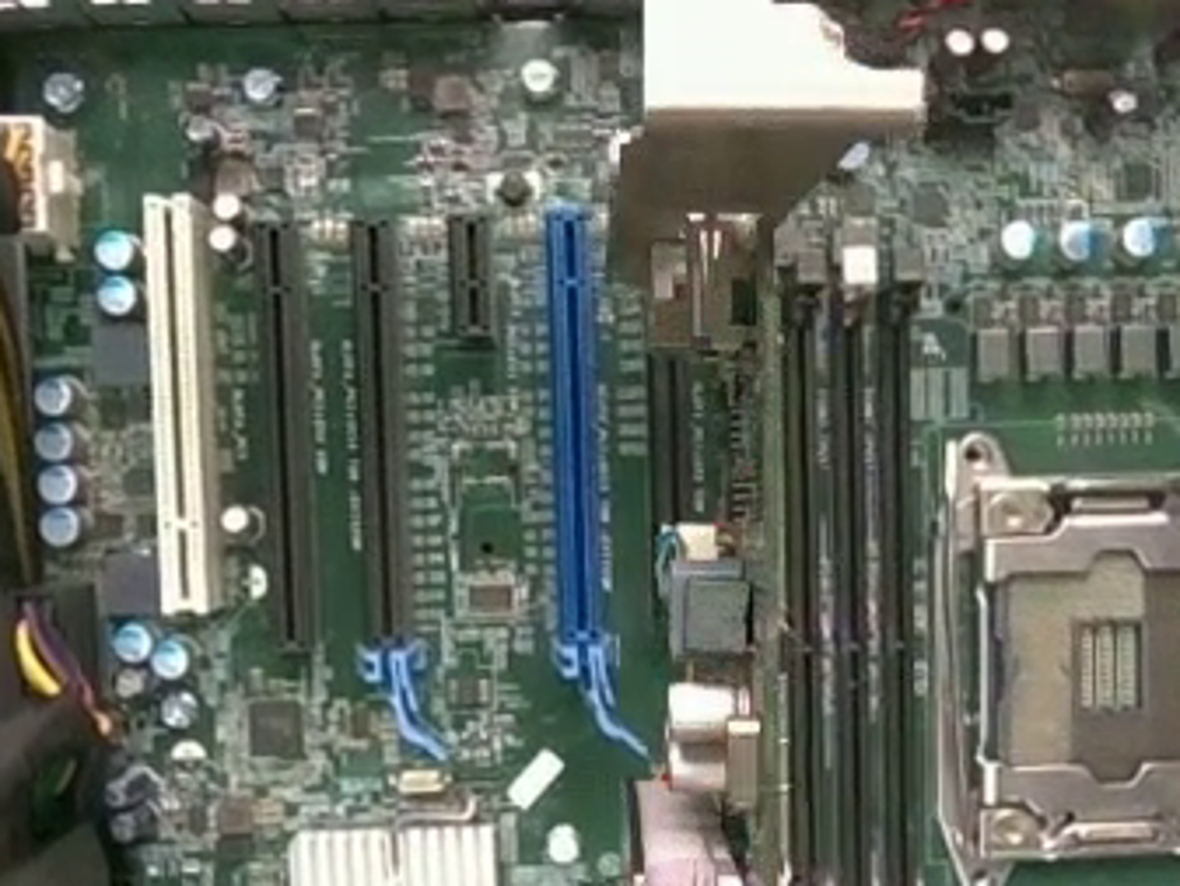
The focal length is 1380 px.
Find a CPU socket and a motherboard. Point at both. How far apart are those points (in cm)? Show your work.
CPU socket: pixel (1097, 600), depth: about 30.0 cm
Motherboard: pixel (397, 471), depth: about 28.9 cm
Gap in the image plane: about 15.3 cm
Depth gap = 30.0 - 28.9 = 1.1 cm
Distance = sqrt(gap in the image plane^2 + depth gap^2) = sqrt(15.3^2 + 1.1^2) = 15.3 cm
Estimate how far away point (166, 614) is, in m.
0.283
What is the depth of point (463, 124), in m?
0.292
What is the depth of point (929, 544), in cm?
29.9
